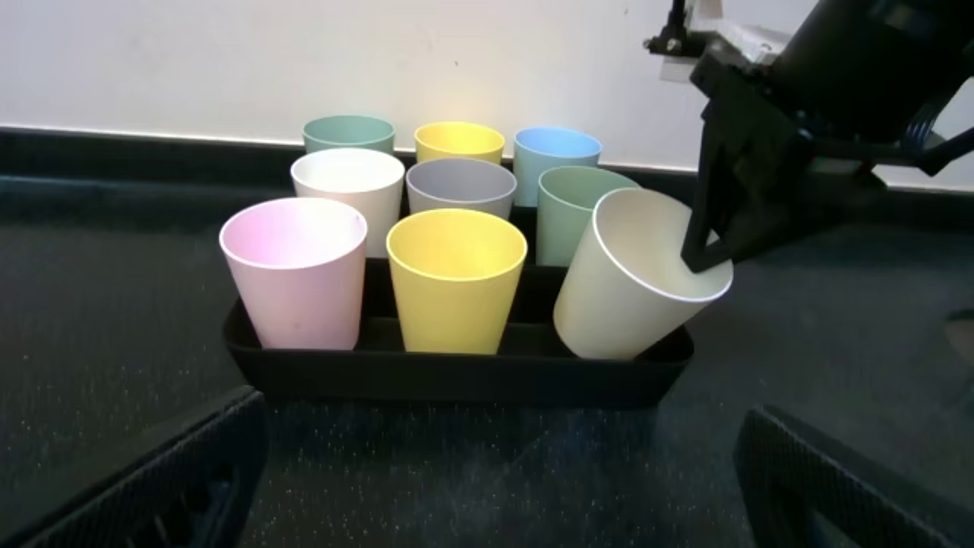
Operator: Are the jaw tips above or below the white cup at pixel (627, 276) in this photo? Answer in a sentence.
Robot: The jaw tips appear below the white cup at pixel (627, 276) in the photo.
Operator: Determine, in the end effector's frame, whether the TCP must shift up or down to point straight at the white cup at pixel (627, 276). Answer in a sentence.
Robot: To aim directly at the white cup at pixel (627, 276), the end effector must shift, in its own frame, down.
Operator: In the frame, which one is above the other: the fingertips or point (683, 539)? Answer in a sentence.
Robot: The fingertips appear above point (683, 539) in the frame.
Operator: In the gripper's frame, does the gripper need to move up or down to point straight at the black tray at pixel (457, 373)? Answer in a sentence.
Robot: In the end effector's frame, pointing straight at the black tray at pixel (457, 373) requires the gripper to move down.
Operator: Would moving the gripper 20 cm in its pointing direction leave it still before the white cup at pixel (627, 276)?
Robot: Nope.
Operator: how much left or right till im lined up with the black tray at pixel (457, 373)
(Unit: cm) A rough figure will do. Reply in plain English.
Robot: Roughly 2 cm to the left for the black tray at pixel (457, 373).
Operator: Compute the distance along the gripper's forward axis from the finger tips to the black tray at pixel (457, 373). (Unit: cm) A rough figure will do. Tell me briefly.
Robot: About 14 cm, forward only.
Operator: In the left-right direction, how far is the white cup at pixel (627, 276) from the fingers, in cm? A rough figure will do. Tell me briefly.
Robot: 6 cm to the right, roughly.
